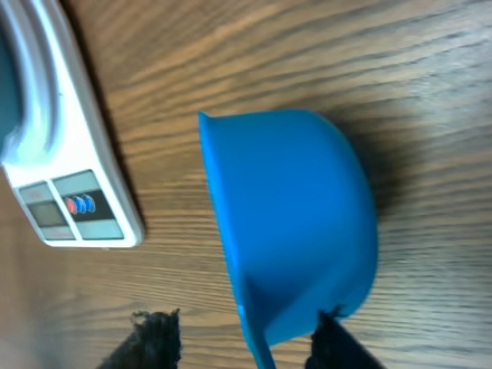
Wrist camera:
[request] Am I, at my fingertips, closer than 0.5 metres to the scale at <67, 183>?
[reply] yes
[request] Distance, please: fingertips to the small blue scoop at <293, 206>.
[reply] About 4 centimetres.
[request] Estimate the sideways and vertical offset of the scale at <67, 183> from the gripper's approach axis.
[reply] 14 centimetres to the left, 3 centimetres down.
